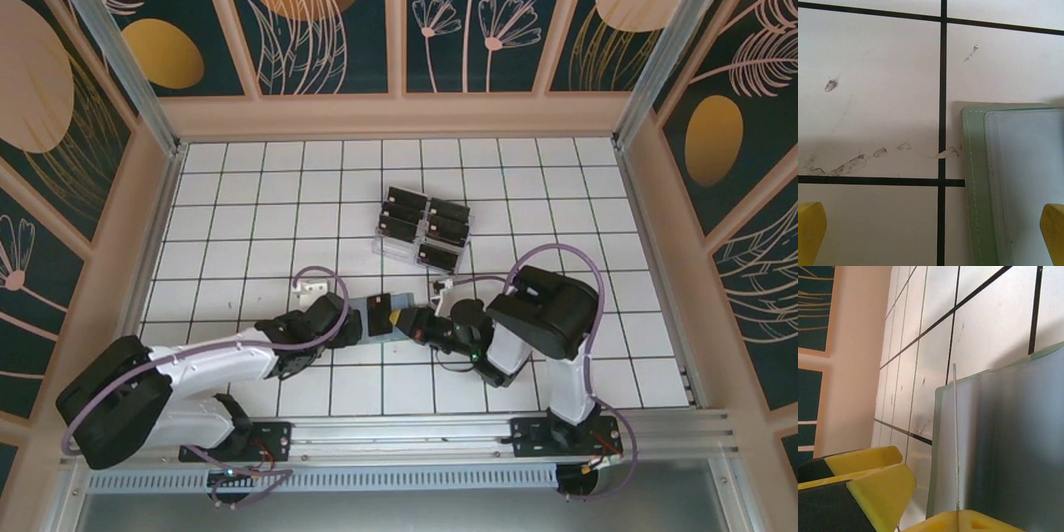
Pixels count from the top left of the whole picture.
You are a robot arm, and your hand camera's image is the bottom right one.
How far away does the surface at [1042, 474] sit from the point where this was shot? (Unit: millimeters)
93

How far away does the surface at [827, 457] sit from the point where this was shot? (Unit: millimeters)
257

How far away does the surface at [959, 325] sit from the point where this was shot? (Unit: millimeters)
206

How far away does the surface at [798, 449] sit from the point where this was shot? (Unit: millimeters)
626

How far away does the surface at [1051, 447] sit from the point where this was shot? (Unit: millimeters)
90

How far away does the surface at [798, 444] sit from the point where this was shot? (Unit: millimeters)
626

